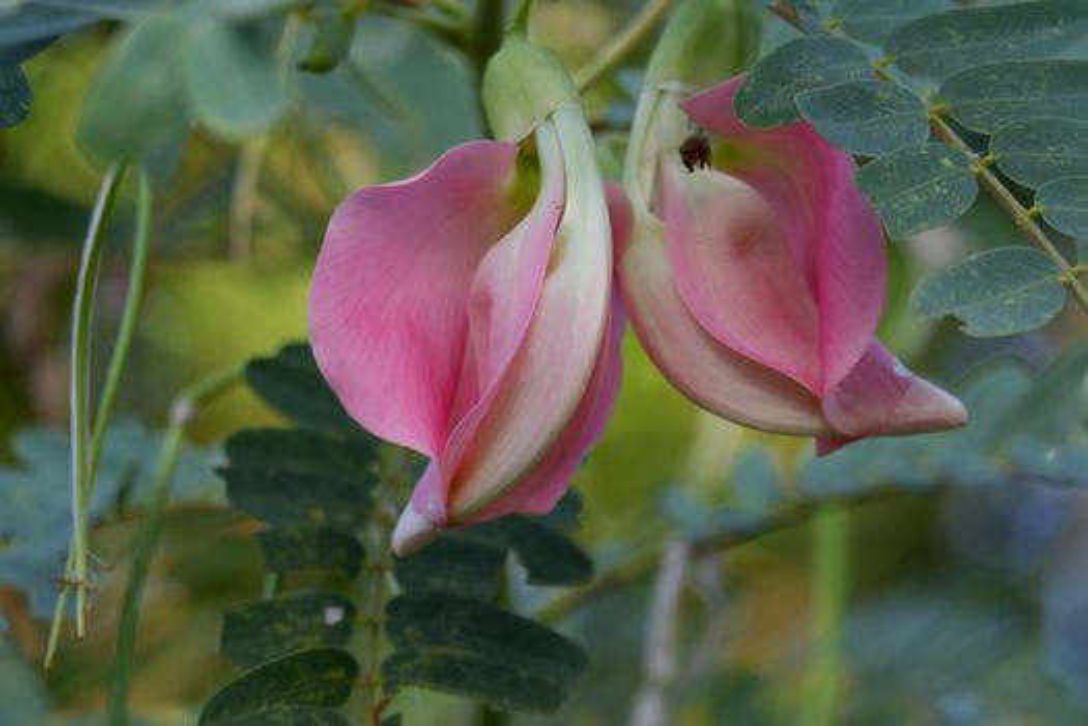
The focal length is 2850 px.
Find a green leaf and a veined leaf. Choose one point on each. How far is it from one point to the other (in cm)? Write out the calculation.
Green leaf: pixel (479, 654), depth ≈ 52.6 cm
Veined leaf: pixel (995, 291), depth ≈ 48.5 cm
Gap across the image ≈ 11.0 cm
Depth gap = 52.6 − 48.5 = 4.1 cm
Distance = √(gap across the image² + depth gap²) = √(11.0² + 4.1²) = 11.7 cm
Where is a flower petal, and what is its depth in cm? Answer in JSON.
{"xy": [546, 341], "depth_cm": 45.0}
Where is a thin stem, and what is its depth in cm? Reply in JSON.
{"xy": [86, 391], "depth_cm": 48.1}
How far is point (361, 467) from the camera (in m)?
0.564
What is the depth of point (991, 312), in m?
0.483
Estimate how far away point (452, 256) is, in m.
0.474
